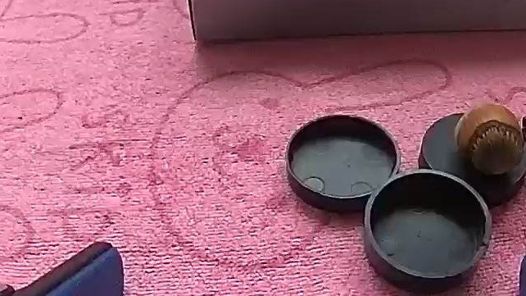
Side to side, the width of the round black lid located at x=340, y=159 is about 0.033 metres.
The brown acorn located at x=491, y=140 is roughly 0.020 metres across.
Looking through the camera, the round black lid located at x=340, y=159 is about 0.184 metres away.
